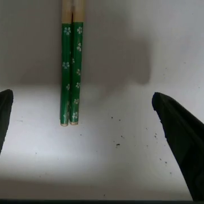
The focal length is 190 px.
* **sensor-to-point at 133,88 distance:** 156 mm
* **viewer distance to the drawer floor located at 174,57:** 155 mm
* **the point at 99,83 depth from viewpoint:** 148 mm
* **lens-to-point at 152,183 distance:** 197 mm
* **distance the point at 166,180 to the drawer floor located at 174,57:** 122 mm
